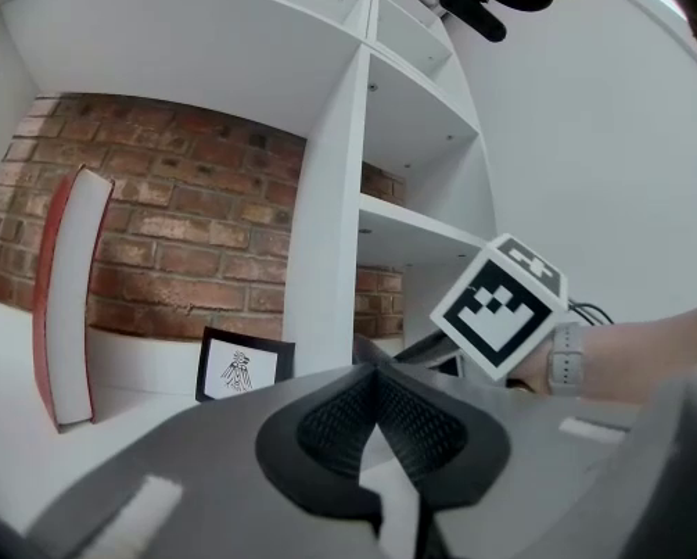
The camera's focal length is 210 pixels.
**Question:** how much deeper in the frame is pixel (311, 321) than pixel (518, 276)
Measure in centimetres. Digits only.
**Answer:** 12

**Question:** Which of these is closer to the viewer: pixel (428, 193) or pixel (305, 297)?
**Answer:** pixel (305, 297)

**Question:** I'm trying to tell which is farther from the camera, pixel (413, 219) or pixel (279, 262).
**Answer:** pixel (279, 262)

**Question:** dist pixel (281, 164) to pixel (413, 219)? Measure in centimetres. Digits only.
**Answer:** 40

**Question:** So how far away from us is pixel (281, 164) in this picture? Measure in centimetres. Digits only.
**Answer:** 45

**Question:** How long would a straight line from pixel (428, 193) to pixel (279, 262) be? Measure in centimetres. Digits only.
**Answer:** 37

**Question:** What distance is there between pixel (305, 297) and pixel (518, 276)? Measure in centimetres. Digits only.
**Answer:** 21

